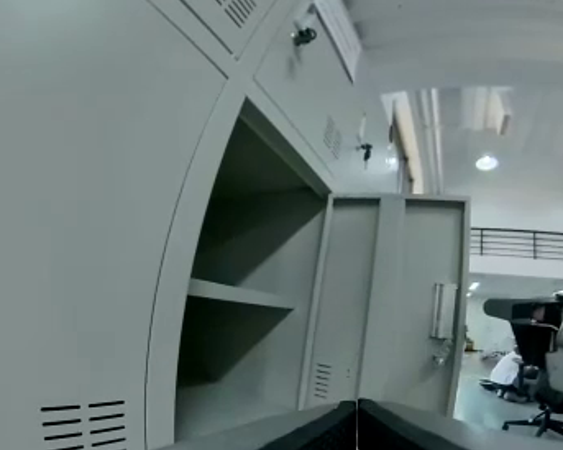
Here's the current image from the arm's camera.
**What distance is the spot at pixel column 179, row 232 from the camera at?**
Approximately 22.7 cm.

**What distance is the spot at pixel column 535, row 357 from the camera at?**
Approximately 17.8 cm.

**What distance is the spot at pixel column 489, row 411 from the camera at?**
Approximately 130.6 cm.

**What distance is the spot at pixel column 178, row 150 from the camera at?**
Approximately 22.8 cm.

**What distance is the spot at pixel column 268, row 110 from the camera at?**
Approximately 32.5 cm.

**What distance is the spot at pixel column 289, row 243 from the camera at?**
Approximately 50.7 cm.

